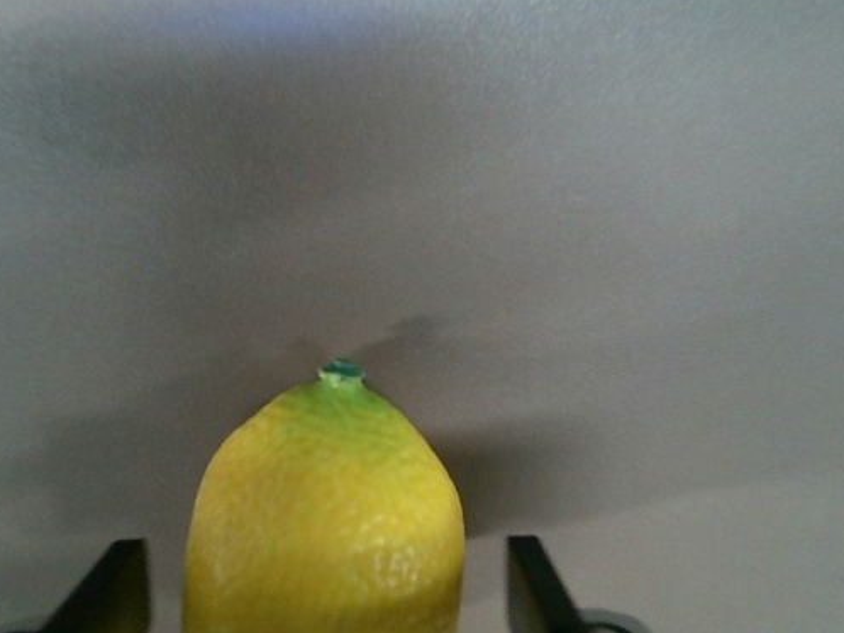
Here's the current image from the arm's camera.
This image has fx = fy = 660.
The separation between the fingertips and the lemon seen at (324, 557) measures 5 cm.
